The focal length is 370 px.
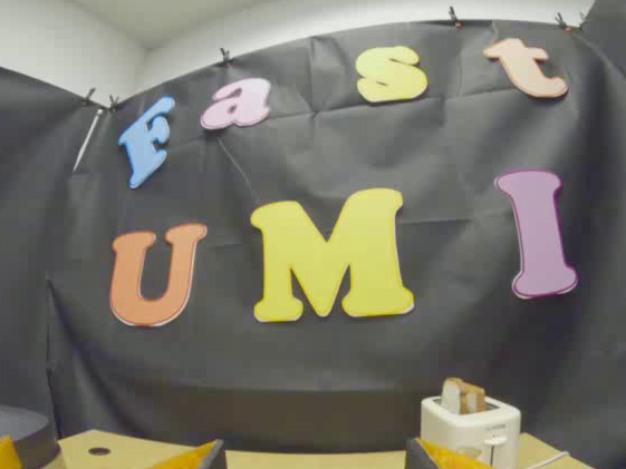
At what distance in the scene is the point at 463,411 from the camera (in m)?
0.494

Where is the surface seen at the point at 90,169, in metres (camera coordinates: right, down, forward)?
(-0.857, -0.340, 1.246)

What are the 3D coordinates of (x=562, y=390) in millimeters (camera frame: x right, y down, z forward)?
(538, 336, 577)

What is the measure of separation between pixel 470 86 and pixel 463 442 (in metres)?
0.964

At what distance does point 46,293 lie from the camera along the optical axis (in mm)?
1006

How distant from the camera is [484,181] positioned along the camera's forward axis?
761 mm

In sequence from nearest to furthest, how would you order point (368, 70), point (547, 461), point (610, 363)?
point (547, 461) → point (610, 363) → point (368, 70)

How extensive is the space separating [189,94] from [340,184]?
810 mm

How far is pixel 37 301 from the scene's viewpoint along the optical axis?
3.164 ft

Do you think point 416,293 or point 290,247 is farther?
point 290,247

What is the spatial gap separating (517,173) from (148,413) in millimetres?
1138

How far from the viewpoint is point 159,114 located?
1.260 metres

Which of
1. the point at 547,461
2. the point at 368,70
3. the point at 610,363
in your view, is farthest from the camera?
the point at 368,70

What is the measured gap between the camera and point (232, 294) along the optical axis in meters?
0.851

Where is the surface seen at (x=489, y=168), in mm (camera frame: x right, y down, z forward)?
(397, -190, 769)

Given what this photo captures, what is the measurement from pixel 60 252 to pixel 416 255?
1.176 meters

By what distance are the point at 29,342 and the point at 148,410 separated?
1.719 ft

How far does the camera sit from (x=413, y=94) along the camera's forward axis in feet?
3.046

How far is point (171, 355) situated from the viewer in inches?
32.44

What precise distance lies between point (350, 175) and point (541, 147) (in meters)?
0.478

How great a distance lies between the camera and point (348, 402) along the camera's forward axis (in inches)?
26.67

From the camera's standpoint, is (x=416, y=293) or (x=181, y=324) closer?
(x=416, y=293)

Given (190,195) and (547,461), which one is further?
(190,195)
